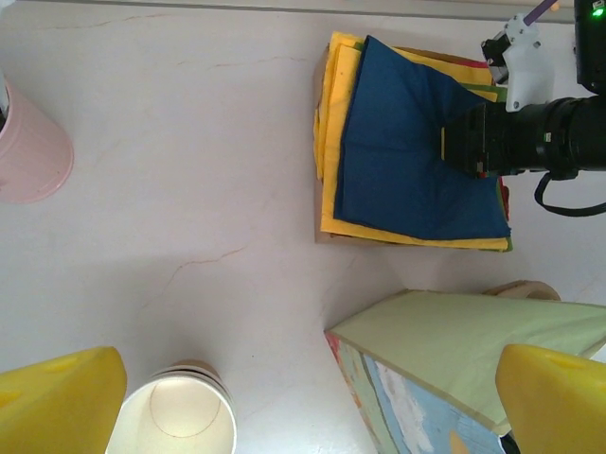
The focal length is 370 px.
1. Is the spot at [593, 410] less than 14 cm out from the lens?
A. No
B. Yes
B. Yes
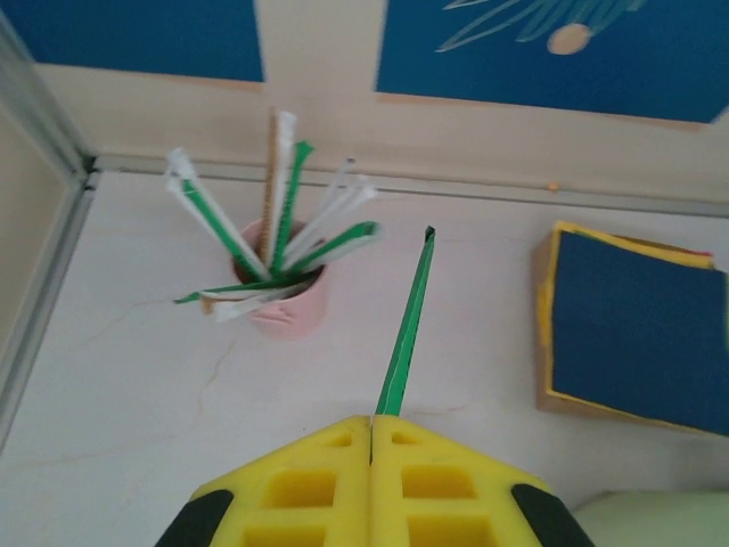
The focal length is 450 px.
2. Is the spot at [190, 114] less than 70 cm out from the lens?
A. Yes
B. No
A. Yes
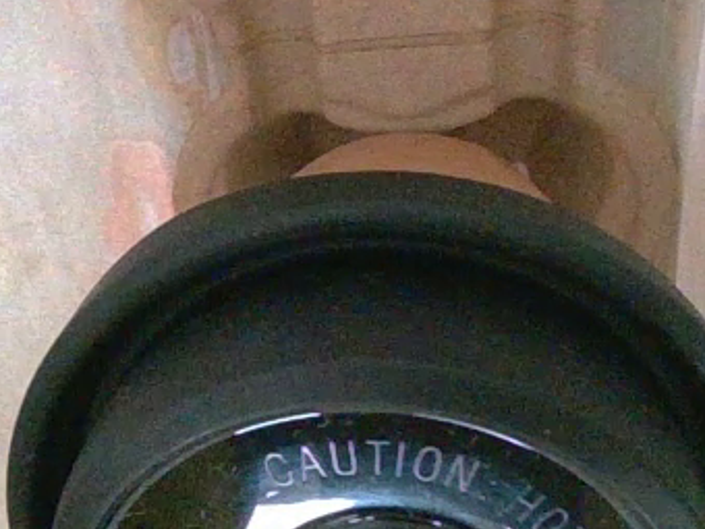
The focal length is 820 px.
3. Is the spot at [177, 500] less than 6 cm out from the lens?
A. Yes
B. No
B. No
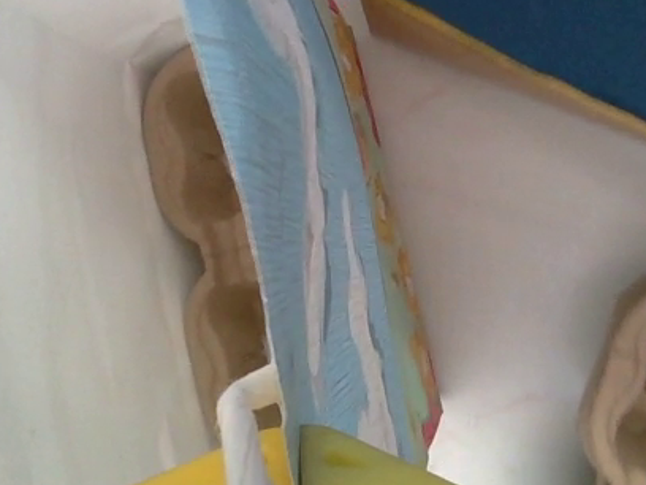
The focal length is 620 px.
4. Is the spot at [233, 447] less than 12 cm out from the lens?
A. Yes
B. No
A. Yes
